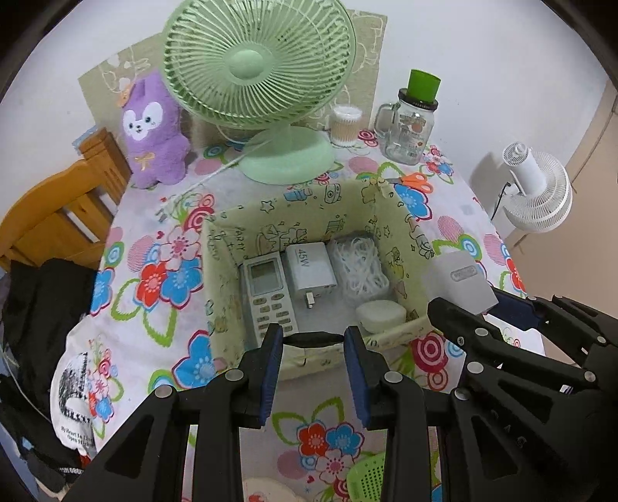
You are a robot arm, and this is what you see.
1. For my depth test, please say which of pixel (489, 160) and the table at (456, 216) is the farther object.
Pixel (489, 160).
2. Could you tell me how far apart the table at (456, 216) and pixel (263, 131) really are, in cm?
40.1 cm.
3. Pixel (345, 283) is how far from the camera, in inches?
10.2 in.
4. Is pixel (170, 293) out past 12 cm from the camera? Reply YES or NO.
YES.
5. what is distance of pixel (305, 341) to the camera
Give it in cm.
12.4 cm.
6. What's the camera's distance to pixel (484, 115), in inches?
16.8 in.
